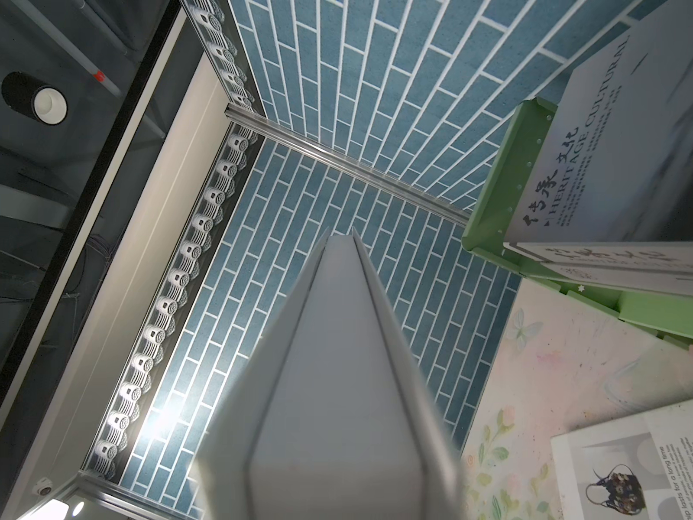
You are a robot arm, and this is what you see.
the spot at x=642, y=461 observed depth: 0.388 metres
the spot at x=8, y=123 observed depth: 1.898 metres
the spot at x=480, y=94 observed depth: 0.476 metres
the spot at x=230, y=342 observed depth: 0.799 metres
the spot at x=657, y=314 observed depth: 0.368 metres
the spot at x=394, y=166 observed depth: 0.802 metres
